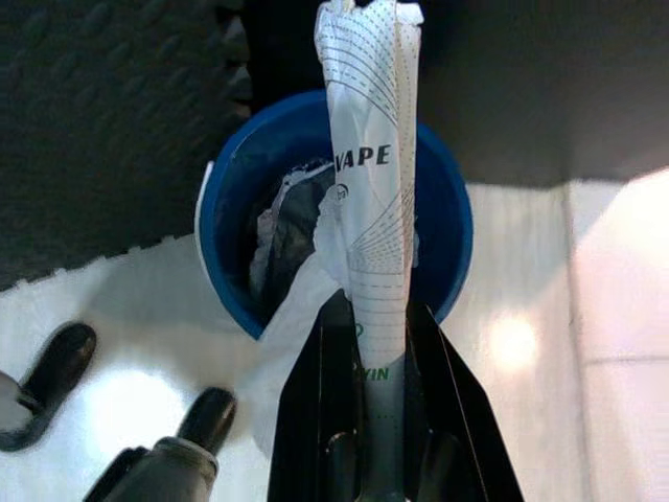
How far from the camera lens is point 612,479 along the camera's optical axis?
769 mm

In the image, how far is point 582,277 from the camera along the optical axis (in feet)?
2.663

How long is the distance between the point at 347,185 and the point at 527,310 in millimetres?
806

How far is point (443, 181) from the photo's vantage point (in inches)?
20.01

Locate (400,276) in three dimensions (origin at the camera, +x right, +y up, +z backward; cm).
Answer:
(1.2, -0.5, -7.6)

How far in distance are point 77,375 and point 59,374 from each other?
2.7cm

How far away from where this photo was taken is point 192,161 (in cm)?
51.0

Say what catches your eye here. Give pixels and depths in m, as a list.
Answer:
- bucket [234, 189]: 0.516 m
- long white paper wrapper [373, 189]: 0.075 m

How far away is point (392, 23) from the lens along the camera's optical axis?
0.071 meters

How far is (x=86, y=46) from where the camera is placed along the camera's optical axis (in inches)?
12.36

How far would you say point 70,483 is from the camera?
2.098 feet

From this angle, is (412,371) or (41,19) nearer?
(412,371)

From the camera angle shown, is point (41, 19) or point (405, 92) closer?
point (405, 92)

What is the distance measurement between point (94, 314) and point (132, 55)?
1.566 ft

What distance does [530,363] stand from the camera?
30.64 inches

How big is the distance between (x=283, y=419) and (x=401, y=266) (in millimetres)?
33

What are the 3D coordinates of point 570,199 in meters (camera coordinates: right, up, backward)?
(0.465, 0.092, -0.831)

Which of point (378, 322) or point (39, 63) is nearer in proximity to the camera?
point (378, 322)
